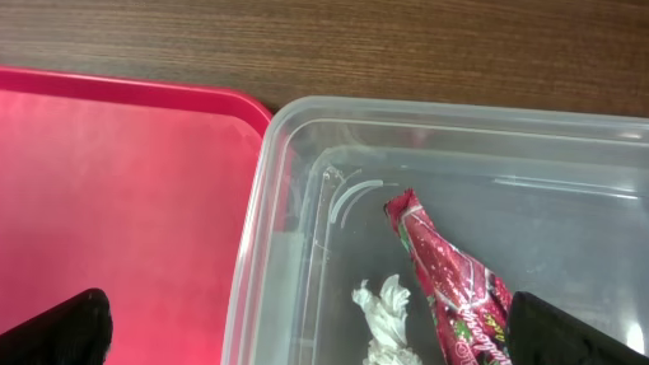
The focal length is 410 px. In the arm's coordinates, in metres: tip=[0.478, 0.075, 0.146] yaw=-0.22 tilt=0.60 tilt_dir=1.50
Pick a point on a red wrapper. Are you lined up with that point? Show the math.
Red wrapper: at (468, 294)
Going straight down, the gripper lands at: (335, 260)
Offset right in the picture ~ 0.070 m
Offset up in the picture ~ -0.015 m
Picture right, in the arm's axes = (cos(yaw), sin(yaw)) = (cos(-0.22), sin(-0.22)) = (0.976, -0.218)
Picture up, in the arm's axes = (-sin(yaw), cos(yaw)) = (0.218, 0.976)
Move = offset right * picture right + offset up * picture up = 0.070 * (0.976, -0.218) + (-0.015) * (0.218, 0.976) = (0.065, -0.030) m
New position = tip + move = (0.478, 0.075) + (0.065, -0.030) = (0.543, 0.045) m
Distance to move = sqrt(0.065**2 + (-0.030)**2) = 0.072 m
Lined up (within 0.02 m)? 0.072 >= 0.02, so no
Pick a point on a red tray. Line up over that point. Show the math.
Red tray: at (78, 173)
Going straight down, the gripper lands at: (335, 260)
Offset right in the picture ~ -0.171 m
Offset up in the picture ~ 0.054 m
Picture right, in the arm's axes = (cos(yaw), sin(yaw)) = (cos(-0.22), sin(-0.22)) = (0.976, -0.218)
Picture up, in the arm's axes = (-sin(yaw), cos(yaw)) = (0.218, 0.976)
Move = offset right * picture right + offset up * picture up = -0.171 * (0.976, -0.218) + 0.054 * (0.218, 0.976) = (-0.155, 0.090) m
New position = tip + move = (0.478, 0.075) + (-0.155, 0.090) = (0.323, 0.165) m
Distance to move = sqrt((-0.155)**2 + 0.090**2) = 0.179 m
Already lined up (within 0.02 m)? 0.179 >= 0.02, so no
